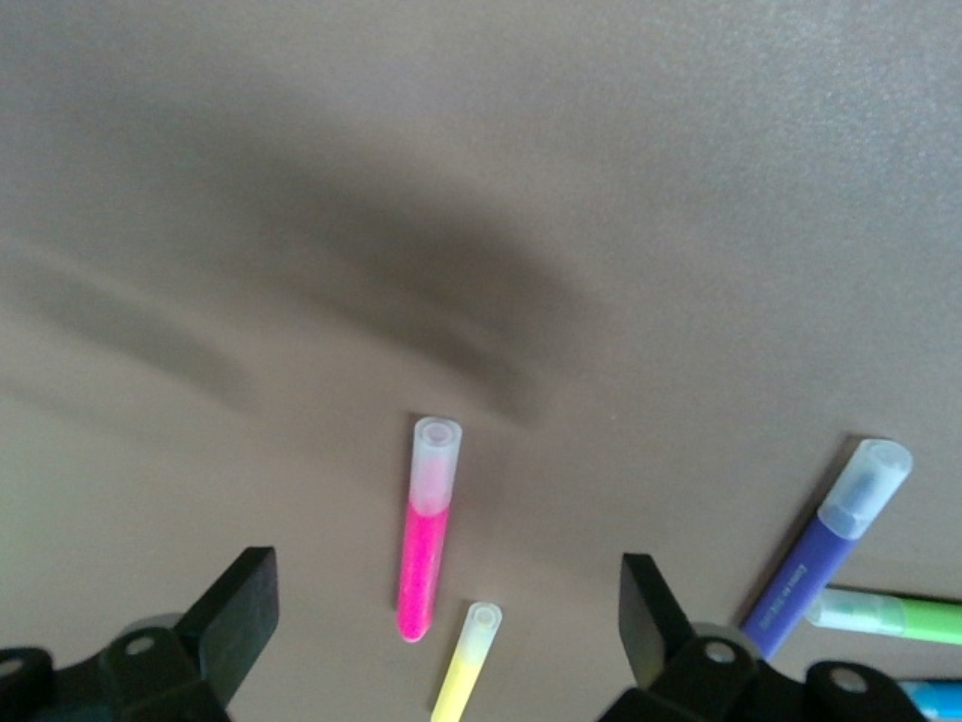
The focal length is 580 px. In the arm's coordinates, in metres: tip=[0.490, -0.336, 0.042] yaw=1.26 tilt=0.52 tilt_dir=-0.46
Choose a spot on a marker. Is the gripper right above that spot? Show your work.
Marker: at (877, 470)
Where the gripper would land: (467, 459)
Gap right in the picture ≈ 0.132 m
Gap up in the picture ≈ 0.011 m
Picture right, in the arm's axes = (cos(yaw), sin(yaw)) = (cos(1.26), sin(1.26)) = (0.306, 0.952)
Picture up, in the arm's axes = (-sin(yaw), cos(yaw)) = (-0.952, 0.306)
Move = gap right × picture right + gap up × picture up = 0.132 × (0.306, 0.952) + 0.011 × (-0.952, 0.306) = (0.030, 0.129) m
Goal = tip + move = (0.490, -0.336) + (0.030, 0.129) = (0.520, -0.207) m
Distance to move = √(0.030² + 0.129²) = 0.132 m
Lined up (within 0.02 m)? 0.132 ≥ 0.02, so no
